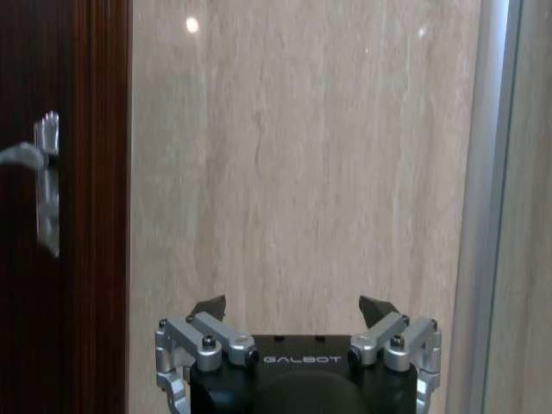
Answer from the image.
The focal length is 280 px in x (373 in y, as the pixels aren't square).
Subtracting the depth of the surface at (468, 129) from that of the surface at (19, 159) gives -4.5 inches.
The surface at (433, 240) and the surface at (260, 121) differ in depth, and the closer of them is the surface at (260, 121).
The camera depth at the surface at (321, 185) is 16.3 inches.
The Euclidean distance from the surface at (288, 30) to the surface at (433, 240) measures 13.6 inches.
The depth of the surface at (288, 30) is 15.1 inches.
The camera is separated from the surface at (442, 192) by 18.6 inches.
